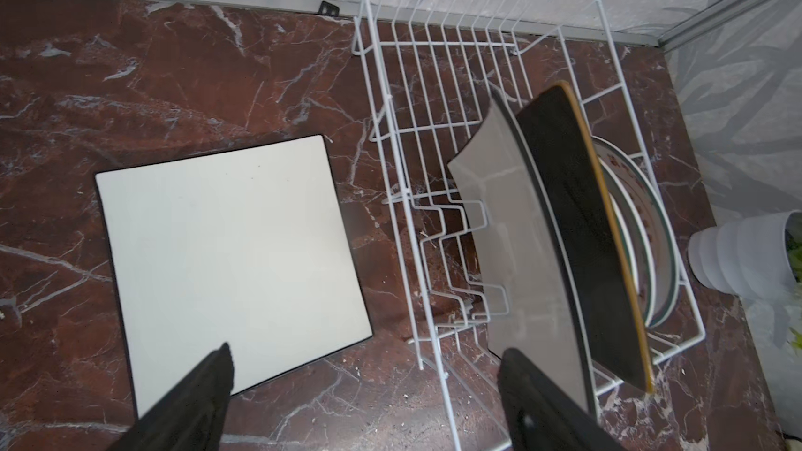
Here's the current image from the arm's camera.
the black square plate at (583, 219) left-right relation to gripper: Right.
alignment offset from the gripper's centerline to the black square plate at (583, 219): Right: 15.7 centimetres; down: 3.2 centimetres.
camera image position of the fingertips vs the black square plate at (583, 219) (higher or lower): Lower.
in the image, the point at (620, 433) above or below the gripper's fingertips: Below.
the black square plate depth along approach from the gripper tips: 12.7 centimetres.
